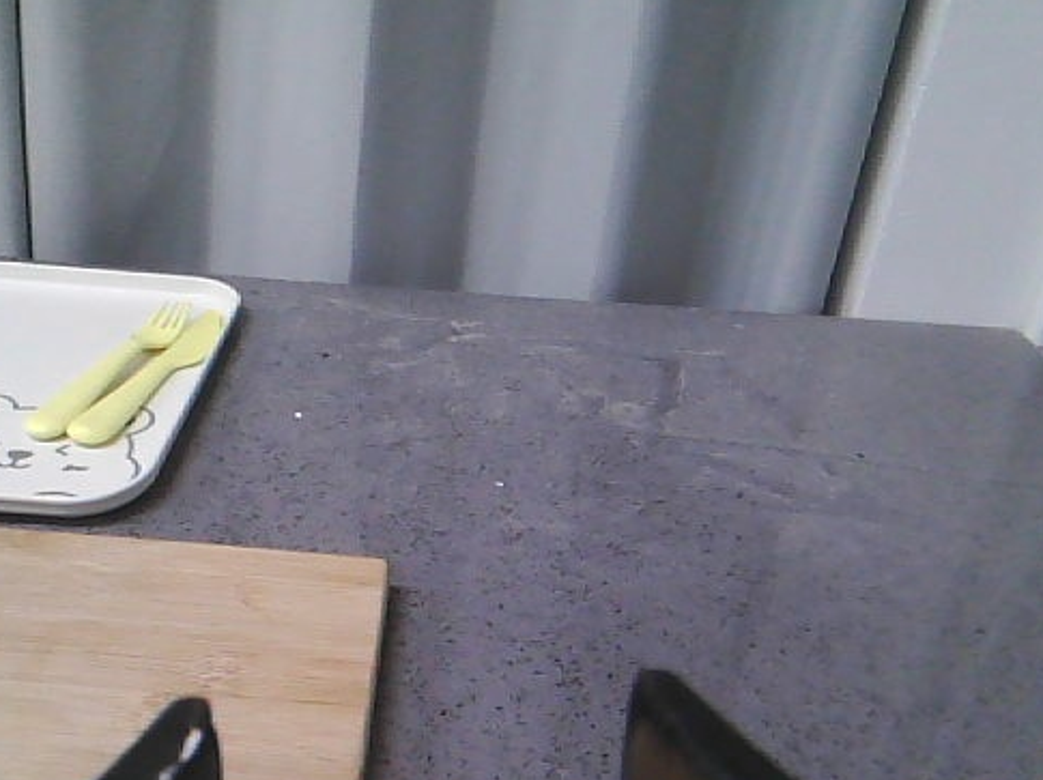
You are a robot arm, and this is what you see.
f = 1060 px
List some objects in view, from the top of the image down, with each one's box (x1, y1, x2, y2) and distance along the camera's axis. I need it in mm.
- yellow spoon: [24, 303, 189, 440], 519 mm
- yellow spoon: [67, 312, 226, 445], 527 mm

